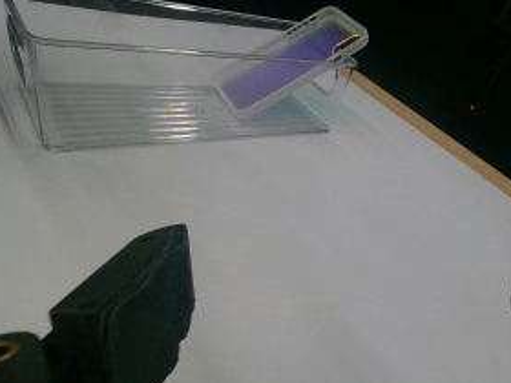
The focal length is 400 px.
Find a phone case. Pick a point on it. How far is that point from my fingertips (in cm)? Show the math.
Where the fingertips would meet: pixel (348, 241), depth ≈ 11.2 cm
Phone case: pixel (250, 82), depth ≈ 37.8 cm
Ahead = object depth − fingertip depth = 37.8 − 11.2 = 26.6 cm
Right of the fingertips ≈ -7.2 cm
Down from the fingertips ≈ -13.6 cm
Total distance = √(ahead² + right² + down²) = √(26.6² + (-7.2)² + (-13.6)²) = 30.7 cm
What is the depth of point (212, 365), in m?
0.18
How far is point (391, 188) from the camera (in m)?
0.36
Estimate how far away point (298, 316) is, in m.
0.22
